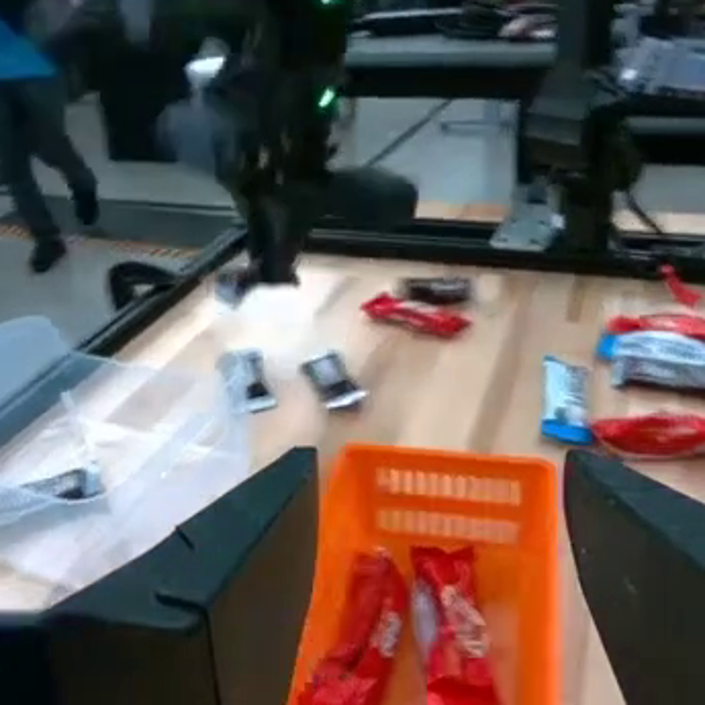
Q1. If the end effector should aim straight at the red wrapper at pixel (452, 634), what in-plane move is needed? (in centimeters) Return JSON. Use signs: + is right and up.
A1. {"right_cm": 2.0, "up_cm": -16.0}

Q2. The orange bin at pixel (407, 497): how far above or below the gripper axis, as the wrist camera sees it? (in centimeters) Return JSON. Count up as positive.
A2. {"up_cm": -13.5}

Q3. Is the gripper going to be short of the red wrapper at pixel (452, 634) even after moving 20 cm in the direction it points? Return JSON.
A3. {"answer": false}

